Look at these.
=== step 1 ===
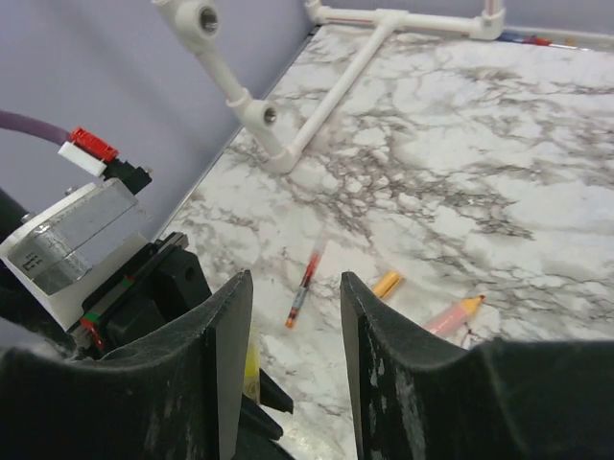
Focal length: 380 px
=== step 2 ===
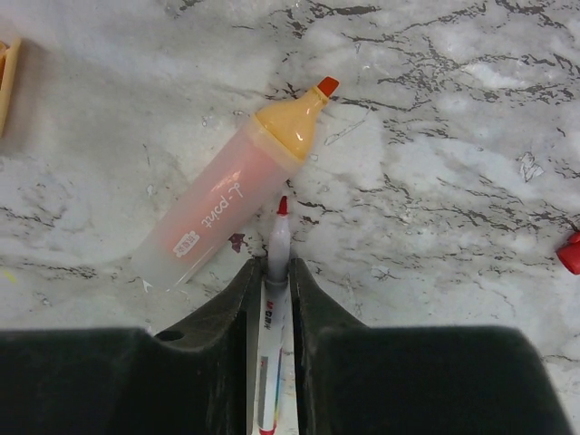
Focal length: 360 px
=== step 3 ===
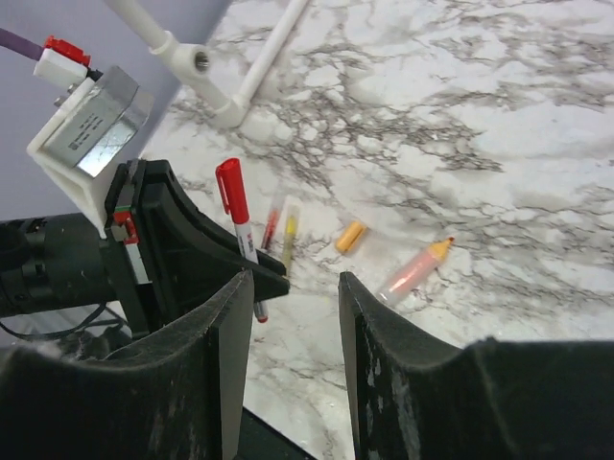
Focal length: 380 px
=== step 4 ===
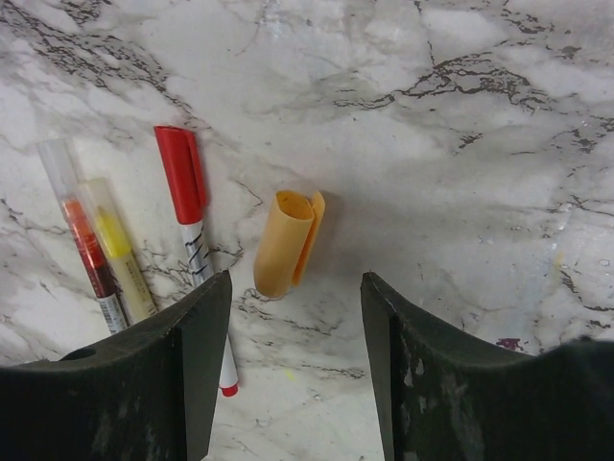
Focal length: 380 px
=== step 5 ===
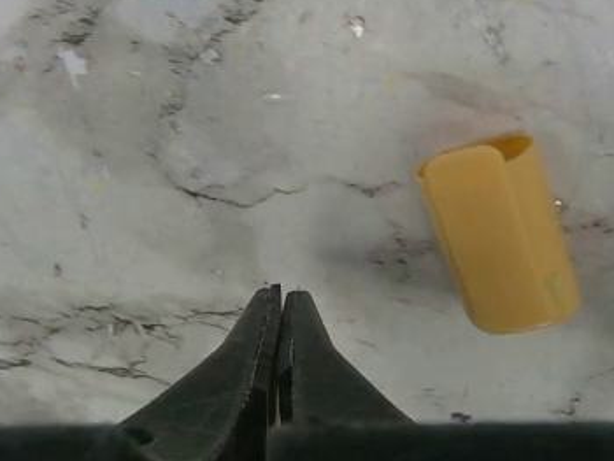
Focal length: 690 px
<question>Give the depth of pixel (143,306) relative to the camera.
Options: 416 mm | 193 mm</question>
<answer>193 mm</answer>
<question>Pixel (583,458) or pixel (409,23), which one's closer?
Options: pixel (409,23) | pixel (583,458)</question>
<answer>pixel (583,458)</answer>
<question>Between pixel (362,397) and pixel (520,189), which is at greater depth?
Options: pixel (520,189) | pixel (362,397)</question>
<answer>pixel (520,189)</answer>
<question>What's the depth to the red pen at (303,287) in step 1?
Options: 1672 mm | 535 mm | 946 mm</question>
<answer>535 mm</answer>
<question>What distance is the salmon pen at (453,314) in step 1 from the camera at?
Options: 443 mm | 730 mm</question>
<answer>443 mm</answer>
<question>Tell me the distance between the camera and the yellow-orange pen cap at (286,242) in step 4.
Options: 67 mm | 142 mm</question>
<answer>142 mm</answer>
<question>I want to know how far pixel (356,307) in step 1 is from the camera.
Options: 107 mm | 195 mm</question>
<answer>107 mm</answer>
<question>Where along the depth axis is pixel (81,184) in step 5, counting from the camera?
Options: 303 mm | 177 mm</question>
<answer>177 mm</answer>
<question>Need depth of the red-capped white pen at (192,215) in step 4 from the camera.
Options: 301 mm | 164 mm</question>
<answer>164 mm</answer>
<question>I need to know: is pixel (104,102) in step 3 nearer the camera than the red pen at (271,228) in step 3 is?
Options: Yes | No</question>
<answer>Yes</answer>
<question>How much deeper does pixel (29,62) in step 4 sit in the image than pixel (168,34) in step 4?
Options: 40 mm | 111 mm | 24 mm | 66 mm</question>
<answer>24 mm</answer>
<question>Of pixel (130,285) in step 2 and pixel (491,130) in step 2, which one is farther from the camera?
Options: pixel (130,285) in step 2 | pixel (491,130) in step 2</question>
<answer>pixel (130,285) in step 2</answer>
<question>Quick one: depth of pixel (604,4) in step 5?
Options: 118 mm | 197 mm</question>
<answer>118 mm</answer>
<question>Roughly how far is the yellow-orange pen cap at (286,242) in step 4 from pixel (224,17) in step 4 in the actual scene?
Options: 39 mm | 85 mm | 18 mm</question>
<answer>85 mm</answer>
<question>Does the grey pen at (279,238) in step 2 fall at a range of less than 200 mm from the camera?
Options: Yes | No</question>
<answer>Yes</answer>
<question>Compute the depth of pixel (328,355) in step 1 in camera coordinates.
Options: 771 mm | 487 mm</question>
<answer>487 mm</answer>
